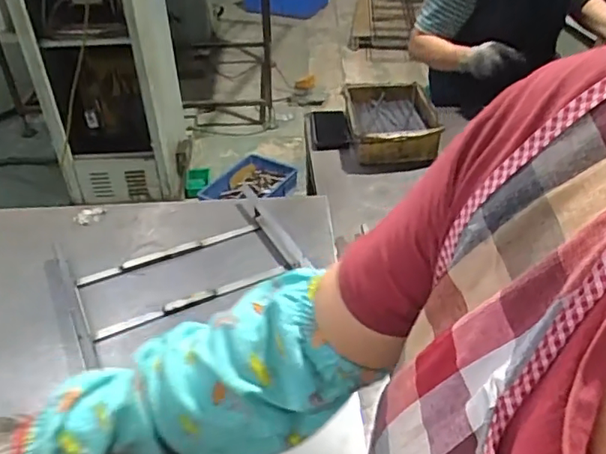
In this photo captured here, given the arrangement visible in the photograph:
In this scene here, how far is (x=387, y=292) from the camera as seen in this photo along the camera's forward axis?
323 mm

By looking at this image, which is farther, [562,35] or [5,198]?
[5,198]

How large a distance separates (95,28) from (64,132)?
1.426ft

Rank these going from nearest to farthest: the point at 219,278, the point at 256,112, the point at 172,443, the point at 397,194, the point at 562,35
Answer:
the point at 172,443
the point at 219,278
the point at 397,194
the point at 562,35
the point at 256,112

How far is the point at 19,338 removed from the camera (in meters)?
0.645

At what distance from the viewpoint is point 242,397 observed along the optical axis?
38.6 centimetres

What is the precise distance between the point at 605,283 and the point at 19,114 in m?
2.846

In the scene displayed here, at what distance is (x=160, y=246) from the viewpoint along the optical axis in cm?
75.5

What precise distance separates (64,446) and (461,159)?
335 millimetres

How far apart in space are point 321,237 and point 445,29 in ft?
2.889

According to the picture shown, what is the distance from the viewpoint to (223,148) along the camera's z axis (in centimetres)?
250.1

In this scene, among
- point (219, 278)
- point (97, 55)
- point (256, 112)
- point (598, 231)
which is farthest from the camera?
point (256, 112)

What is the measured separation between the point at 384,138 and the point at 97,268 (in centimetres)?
62.7

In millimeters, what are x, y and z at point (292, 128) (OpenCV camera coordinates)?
(-51, -461, 2670)

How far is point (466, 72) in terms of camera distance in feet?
4.419

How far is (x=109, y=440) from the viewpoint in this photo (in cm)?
40.7

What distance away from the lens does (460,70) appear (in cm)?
136.1

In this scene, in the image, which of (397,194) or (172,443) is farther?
(397,194)

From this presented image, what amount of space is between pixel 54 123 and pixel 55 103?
2.88 inches

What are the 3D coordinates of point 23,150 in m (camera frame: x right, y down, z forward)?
(-1.237, -0.340, 2.531)

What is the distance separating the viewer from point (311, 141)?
1.238m

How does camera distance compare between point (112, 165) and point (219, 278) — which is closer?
point (219, 278)

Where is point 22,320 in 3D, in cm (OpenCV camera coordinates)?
(-32.7, 10.9, 66.7)
